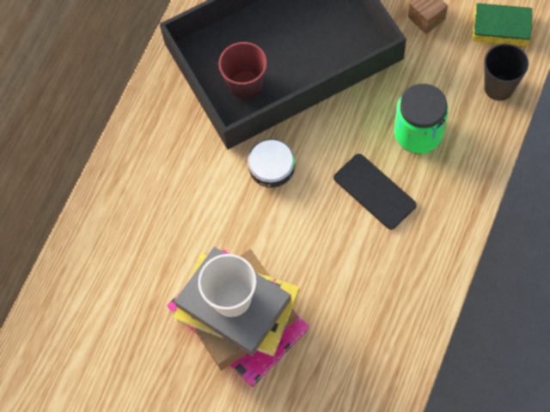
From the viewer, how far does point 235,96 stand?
6.830 ft

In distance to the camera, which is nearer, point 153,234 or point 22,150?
point 153,234

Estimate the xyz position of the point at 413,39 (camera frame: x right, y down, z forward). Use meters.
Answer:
(0.265, -0.318, 2.113)

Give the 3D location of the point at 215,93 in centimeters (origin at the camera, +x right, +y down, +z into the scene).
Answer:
(-11.3, -21.1, 208.6)

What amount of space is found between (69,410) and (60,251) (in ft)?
0.952

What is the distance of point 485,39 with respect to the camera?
2.090 m

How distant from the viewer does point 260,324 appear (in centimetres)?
180.0

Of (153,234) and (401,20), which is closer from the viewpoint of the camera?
(153,234)

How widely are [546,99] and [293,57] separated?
0.953m

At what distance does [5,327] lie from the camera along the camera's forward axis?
6.353ft

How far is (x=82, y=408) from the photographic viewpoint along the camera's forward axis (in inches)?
73.88

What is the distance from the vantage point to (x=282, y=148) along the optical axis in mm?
2001

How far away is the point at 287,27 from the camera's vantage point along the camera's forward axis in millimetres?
2133

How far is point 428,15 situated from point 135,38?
890mm

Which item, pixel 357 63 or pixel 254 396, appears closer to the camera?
pixel 254 396

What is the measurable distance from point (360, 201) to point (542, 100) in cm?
100.4

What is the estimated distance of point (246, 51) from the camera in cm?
204.5

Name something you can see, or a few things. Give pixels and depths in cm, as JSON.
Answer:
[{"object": "jar", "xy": [421, 118], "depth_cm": 191.9}, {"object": "cube", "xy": [427, 14], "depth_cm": 207.4}]
